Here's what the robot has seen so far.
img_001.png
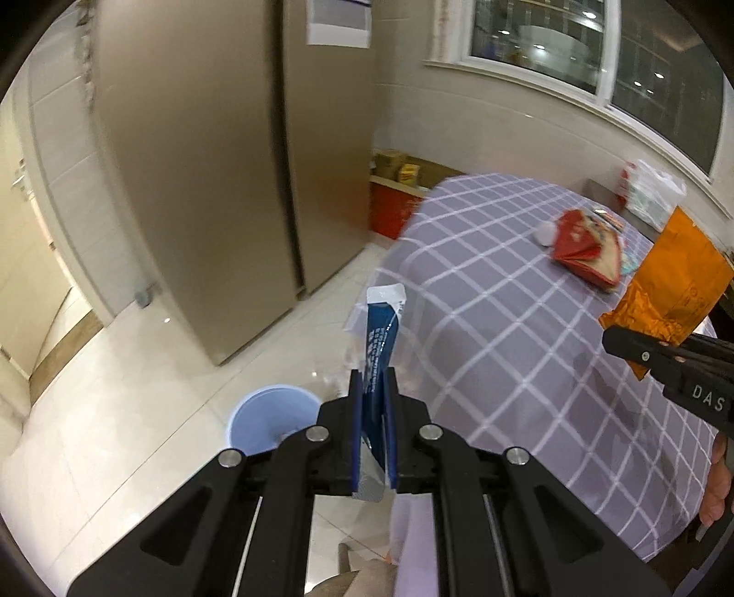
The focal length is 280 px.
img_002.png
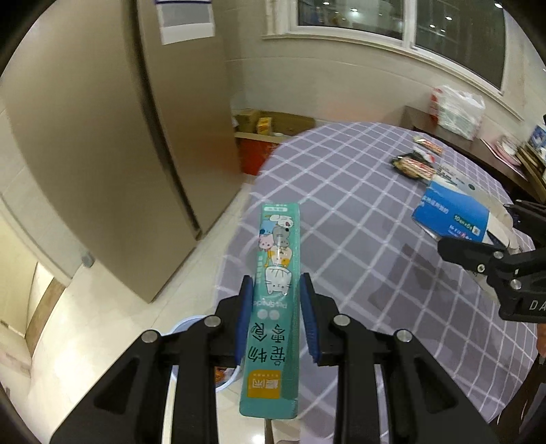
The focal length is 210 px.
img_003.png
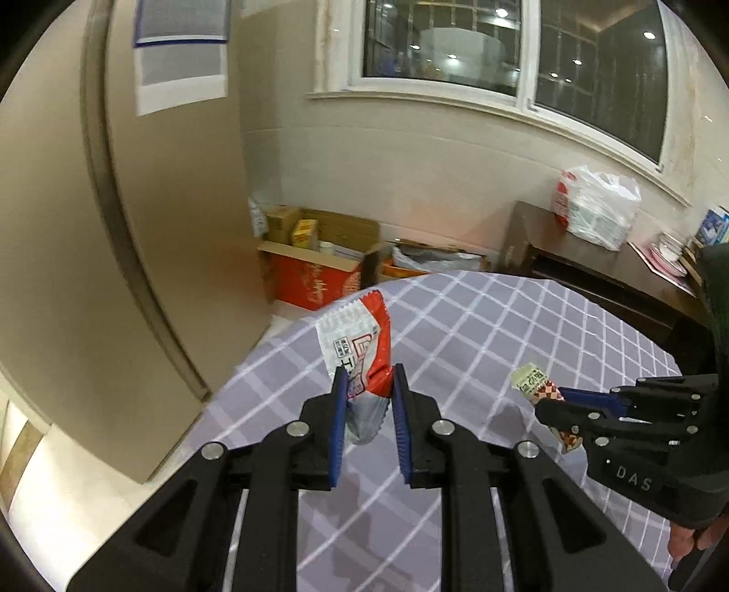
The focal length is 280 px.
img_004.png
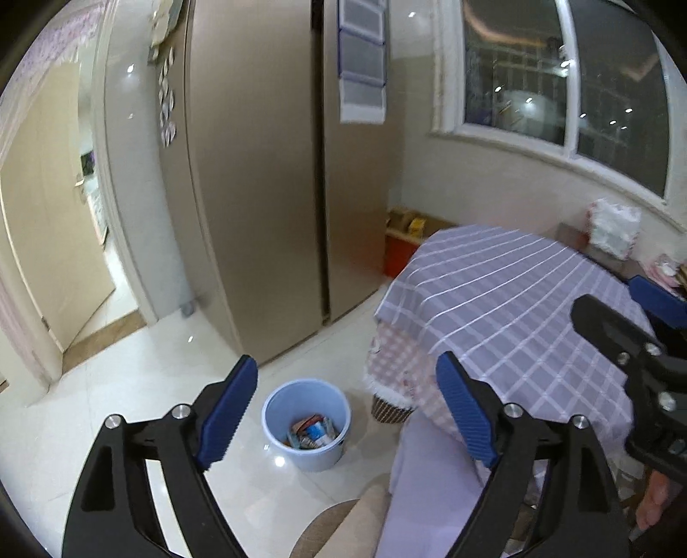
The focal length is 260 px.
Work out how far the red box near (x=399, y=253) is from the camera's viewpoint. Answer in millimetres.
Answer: About 1536 millimeters.
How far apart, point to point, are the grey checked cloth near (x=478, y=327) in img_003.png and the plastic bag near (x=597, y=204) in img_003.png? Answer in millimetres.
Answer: I'd say 712 millimeters.
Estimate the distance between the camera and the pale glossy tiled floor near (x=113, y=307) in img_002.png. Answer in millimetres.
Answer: 798 millimeters from the camera.
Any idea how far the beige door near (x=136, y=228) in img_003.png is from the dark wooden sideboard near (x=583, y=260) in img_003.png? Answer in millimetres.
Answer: It's about 1060 millimeters.
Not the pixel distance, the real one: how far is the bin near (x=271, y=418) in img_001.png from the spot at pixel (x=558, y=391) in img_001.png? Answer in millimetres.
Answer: Somewhere around 690 millimeters.
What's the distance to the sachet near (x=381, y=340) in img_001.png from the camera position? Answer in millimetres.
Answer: Depth: 126 millimeters.
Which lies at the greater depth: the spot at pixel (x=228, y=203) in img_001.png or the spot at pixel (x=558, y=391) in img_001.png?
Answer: the spot at pixel (x=228, y=203) in img_001.png
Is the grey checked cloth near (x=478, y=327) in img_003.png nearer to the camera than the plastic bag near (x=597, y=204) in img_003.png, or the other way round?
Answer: The grey checked cloth is in front.
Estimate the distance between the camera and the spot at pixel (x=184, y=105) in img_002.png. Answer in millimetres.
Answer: Roughly 648 millimeters from the viewpoint.
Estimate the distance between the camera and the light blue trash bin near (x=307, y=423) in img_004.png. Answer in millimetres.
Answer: I'd say 790 millimeters.
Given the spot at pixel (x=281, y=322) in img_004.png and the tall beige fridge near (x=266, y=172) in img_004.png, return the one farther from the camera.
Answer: The spot at pixel (x=281, y=322) in img_004.png.
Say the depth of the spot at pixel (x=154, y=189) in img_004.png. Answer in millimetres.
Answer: It's 1034 millimeters away.
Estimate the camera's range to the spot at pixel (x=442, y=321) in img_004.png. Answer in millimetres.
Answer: Approximately 304 millimeters.
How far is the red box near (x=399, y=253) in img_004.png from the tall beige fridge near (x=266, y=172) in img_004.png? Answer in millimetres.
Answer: 987 millimeters
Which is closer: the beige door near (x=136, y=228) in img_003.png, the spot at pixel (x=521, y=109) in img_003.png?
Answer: The beige door near (x=136, y=228) in img_003.png is the nearer one.
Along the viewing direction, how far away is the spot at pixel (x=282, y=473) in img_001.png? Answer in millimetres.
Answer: About 58 millimeters from the camera.
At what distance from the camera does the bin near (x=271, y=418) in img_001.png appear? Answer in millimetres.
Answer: I'd estimate 669 millimeters.
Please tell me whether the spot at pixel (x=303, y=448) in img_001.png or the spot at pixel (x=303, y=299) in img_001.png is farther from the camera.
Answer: The more distant is the spot at pixel (x=303, y=299) in img_001.png.
